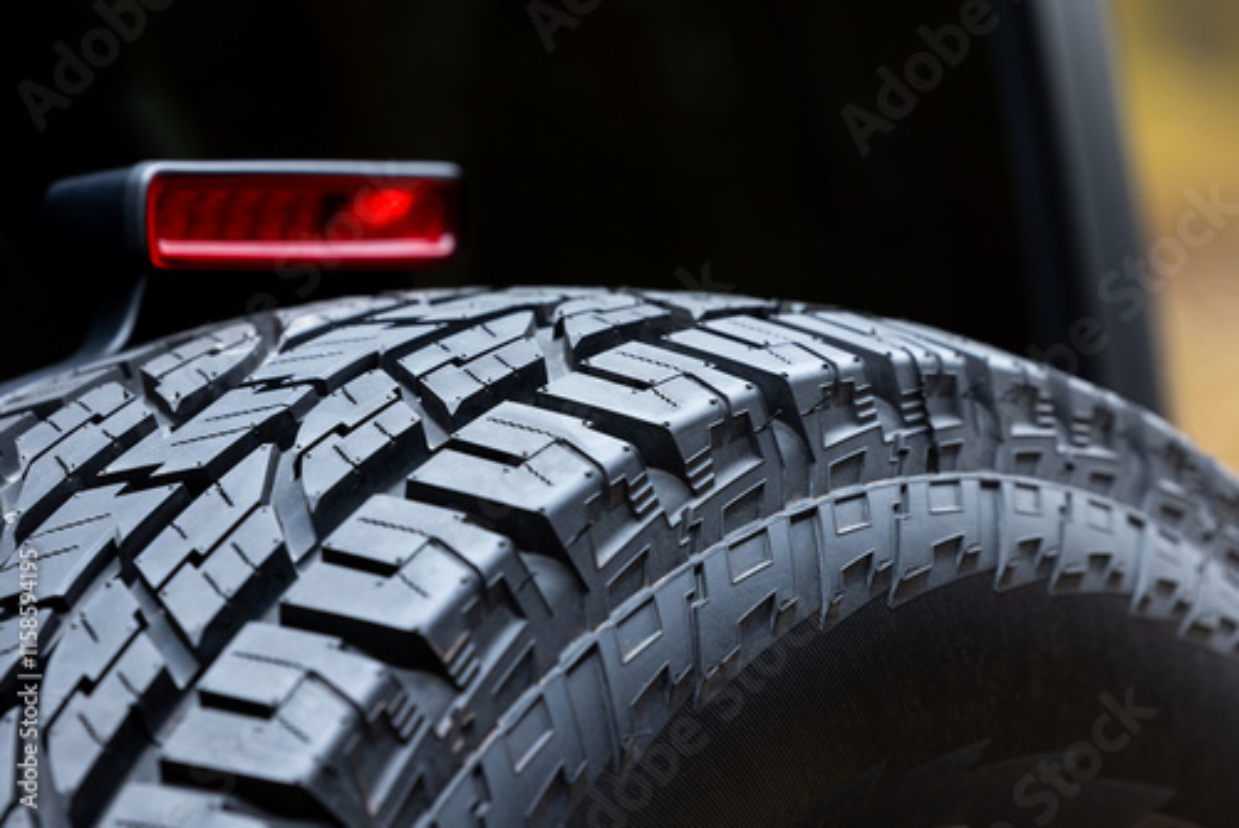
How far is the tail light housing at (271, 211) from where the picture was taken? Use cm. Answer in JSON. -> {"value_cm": 92.3}
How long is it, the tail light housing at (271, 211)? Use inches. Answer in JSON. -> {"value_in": 6.7}
